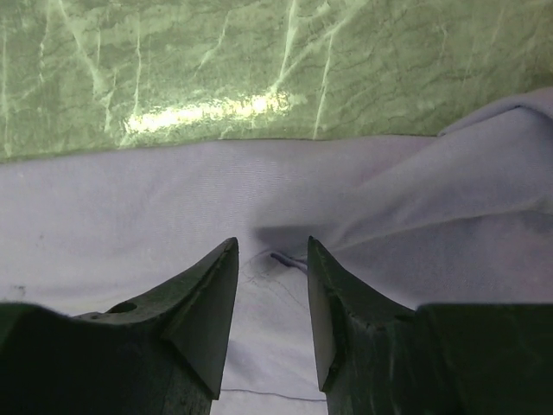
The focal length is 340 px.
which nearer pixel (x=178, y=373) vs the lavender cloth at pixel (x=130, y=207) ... pixel (x=178, y=373)
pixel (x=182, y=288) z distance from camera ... 4 inches
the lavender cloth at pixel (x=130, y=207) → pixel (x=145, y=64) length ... 3 inches
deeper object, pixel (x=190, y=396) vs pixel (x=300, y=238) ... pixel (x=300, y=238)
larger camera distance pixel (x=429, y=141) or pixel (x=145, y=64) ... pixel (x=145, y=64)
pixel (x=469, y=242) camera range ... 6 inches
